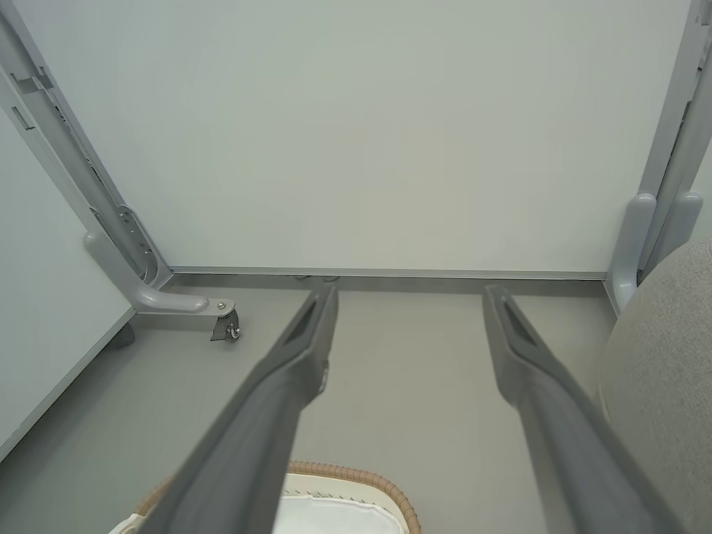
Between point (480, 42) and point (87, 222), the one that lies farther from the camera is point (87, 222).
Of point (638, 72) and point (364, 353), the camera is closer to point (638, 72).
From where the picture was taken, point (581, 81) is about 450mm away.
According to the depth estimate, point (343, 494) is 384mm from the camera.
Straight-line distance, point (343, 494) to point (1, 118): 698mm.
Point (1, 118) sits 555mm from the camera.
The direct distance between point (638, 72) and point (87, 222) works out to 893mm.
